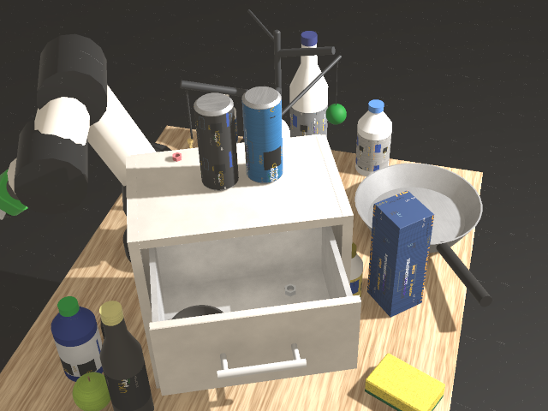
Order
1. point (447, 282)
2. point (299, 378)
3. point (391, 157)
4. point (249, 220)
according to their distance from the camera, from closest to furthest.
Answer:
point (249, 220), point (299, 378), point (447, 282), point (391, 157)

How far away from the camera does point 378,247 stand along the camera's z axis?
4.243ft

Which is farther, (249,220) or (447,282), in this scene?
(447,282)

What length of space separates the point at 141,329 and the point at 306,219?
1.402ft

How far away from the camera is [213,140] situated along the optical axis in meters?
1.056

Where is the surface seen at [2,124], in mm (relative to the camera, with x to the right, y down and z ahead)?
(-1046, -312, 3049)

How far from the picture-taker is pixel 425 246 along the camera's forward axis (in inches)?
50.08

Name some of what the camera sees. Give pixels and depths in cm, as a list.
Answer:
- ball (336,114): 149.2 cm
- bottle (373,139): 157.3 cm

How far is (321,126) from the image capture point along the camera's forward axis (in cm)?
158.4

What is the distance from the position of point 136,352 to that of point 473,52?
103.69 inches

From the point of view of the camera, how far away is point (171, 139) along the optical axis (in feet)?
5.752

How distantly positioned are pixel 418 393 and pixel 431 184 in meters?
0.526

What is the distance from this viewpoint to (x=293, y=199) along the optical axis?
1.098m

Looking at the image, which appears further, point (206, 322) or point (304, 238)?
point (304, 238)

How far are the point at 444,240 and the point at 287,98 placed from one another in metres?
1.746

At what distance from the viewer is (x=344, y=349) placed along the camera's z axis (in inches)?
40.53

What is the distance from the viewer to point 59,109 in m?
1.181

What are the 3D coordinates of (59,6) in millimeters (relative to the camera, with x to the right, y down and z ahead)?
(-1032, -958, 3801)
